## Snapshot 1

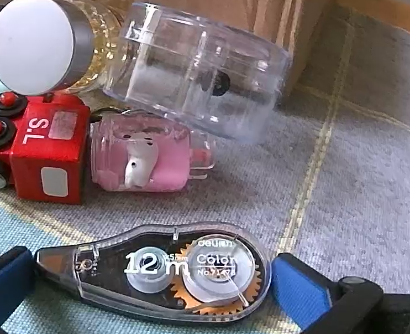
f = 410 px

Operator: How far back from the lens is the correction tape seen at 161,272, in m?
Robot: 0.132 meters
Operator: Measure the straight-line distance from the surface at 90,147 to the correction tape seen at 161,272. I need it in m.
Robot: 0.065 meters
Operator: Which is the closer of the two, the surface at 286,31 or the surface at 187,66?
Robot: the surface at 187,66
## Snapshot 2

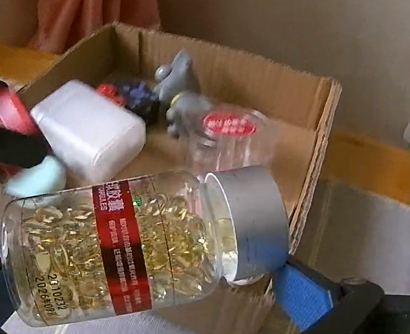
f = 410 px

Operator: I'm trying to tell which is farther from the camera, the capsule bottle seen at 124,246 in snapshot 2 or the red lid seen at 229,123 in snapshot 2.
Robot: the red lid
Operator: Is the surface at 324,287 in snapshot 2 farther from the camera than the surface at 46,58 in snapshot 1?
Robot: no
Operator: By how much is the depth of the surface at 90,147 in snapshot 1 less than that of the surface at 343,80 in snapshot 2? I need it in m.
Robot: 0.747 meters
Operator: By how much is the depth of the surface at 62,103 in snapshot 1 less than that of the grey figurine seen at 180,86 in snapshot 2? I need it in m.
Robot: 0.193 meters
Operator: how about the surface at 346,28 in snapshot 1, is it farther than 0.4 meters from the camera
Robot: no
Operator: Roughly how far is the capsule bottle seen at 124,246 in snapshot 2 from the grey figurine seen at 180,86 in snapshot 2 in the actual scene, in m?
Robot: 0.278 meters
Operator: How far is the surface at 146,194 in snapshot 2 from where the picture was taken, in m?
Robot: 0.119 meters
